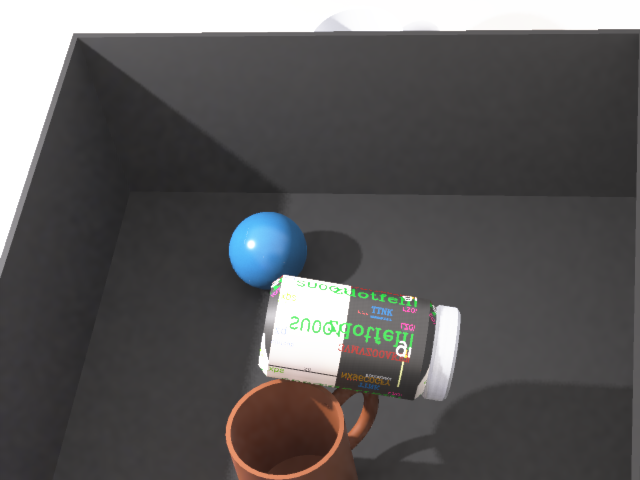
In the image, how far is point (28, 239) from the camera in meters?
1.07

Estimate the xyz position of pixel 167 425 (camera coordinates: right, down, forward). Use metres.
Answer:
(-0.106, 0.129, 1.143)

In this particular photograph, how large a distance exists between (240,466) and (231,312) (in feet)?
0.69

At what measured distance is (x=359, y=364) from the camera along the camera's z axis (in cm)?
100.1

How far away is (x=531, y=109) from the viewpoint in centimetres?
115.7

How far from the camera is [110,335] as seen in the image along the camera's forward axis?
1.20 meters

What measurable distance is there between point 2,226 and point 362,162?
0.959 feet

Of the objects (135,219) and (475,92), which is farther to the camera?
(135,219)

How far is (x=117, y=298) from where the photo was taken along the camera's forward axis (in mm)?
1222

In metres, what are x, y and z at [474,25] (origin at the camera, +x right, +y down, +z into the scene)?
(0.128, -0.178, 1.359)

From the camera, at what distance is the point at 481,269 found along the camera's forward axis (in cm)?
119.2

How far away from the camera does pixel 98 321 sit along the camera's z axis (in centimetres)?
121.0

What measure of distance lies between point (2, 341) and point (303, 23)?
47.2cm

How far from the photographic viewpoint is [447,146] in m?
1.20

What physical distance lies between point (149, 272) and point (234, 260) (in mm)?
86

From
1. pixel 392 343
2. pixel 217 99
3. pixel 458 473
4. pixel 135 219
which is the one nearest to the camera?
pixel 392 343
